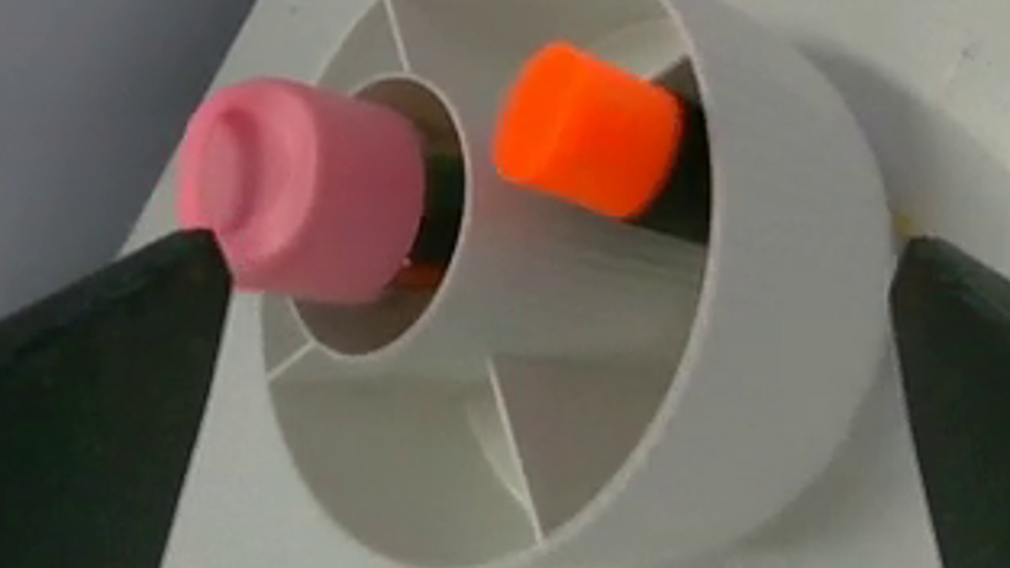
**Question:** From this photo, how wide is the marker located at (321, 192)?
**Answer:** 4.0 cm

**Question:** Is the orange cap's width bigger than 7.7 cm?
**Answer:** no

**Question:** Please give distance of the orange cap located at (585, 137) from the marker located at (321, 192).
**Answer:** 5.1 cm

**Question:** distance camera the marker located at (321, 192)
**Answer:** 23.7 cm

**Question:** How long is the marker located at (321, 192) from one end to the other?
**Answer:** 5.6 cm

**Question:** How far away does the orange cap sit from the point where this was shot?
**Answer:** 24.1 cm

